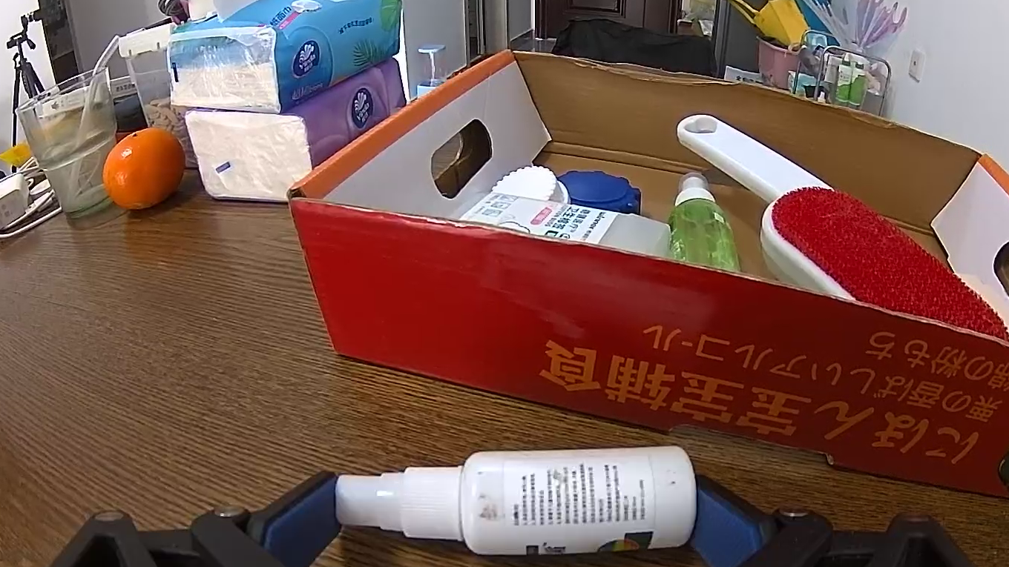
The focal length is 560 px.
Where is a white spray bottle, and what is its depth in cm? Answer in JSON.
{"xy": [555, 502], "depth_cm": 13.0}
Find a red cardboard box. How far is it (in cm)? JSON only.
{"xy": [592, 325], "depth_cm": 15.9}
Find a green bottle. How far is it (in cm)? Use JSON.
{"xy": [699, 221], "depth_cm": 23.7}
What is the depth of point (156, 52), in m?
0.303
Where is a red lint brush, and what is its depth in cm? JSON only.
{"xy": [874, 250], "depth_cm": 18.3}
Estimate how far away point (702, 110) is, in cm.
31.1
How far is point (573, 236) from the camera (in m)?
0.193
